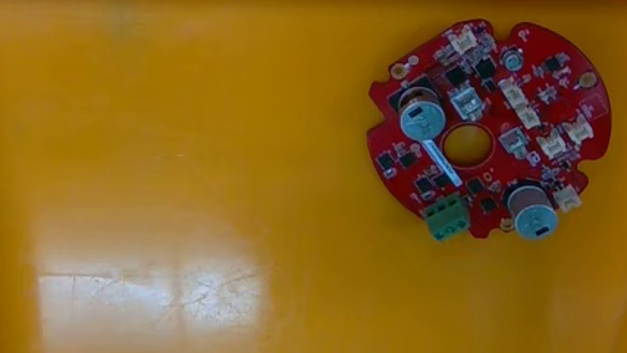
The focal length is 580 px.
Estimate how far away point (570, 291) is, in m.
0.262
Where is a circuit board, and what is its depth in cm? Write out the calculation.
Location: (539, 108)
Edges: (370, 130), (609, 127)
Size in the image = sqrt((609 - 370)^2 + (130 - 127)^2) = 239 px
Actual size: about 9.1 cm
Depth = focal length * actual size / size in the image = 580 * 9.1 / 239 = 22.1 cm
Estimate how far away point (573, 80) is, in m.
0.213
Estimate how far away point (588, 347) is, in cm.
27.3
